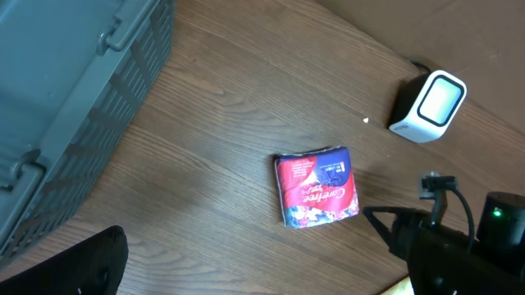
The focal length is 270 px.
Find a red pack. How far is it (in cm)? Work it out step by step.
Location: (317, 192)
Edge pixels: (280, 193), (353, 181)
Size in the image = sqrt((353 - 280)**2 + (193 - 181)**2) = 74 px
Actual size ~ 12.9 cm
Depth = focal length * actual size / size in the image = 270 * 12.9 / 74 = 47.1 cm
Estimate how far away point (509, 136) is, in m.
0.642
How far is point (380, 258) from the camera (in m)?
0.531
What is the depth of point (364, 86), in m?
0.552
